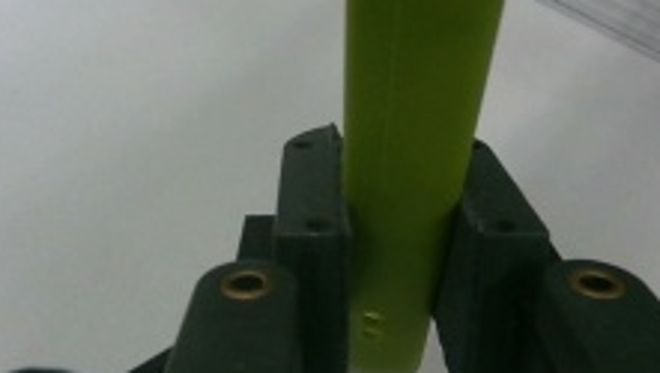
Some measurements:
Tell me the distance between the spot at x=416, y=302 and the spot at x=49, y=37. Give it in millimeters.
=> 201
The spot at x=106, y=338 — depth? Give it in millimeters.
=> 178
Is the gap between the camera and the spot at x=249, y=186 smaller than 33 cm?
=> Yes.
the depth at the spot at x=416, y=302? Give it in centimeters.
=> 9.4
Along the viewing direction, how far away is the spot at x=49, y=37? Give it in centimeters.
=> 23.9
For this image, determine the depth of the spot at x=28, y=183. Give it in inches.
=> 8.0
